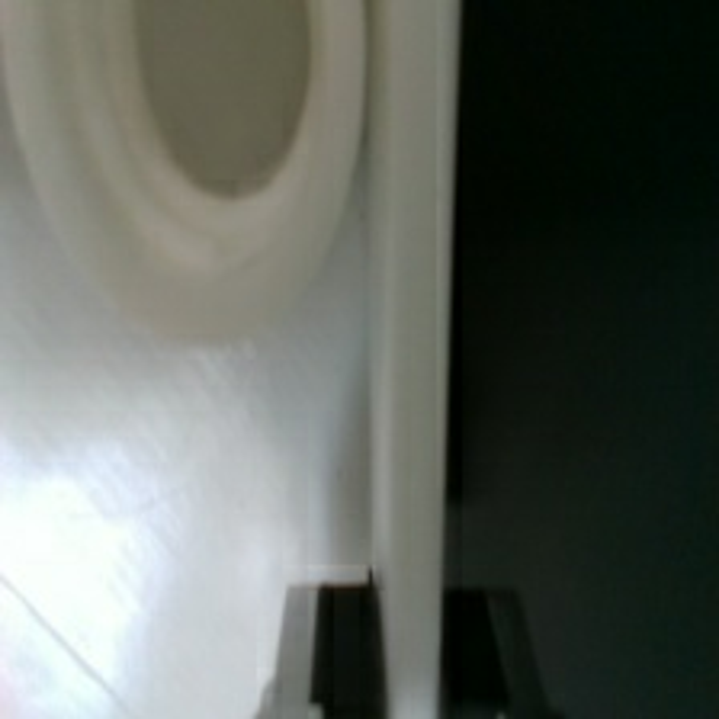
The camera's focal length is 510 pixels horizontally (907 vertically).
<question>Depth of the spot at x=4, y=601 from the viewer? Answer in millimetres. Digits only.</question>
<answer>87</answer>
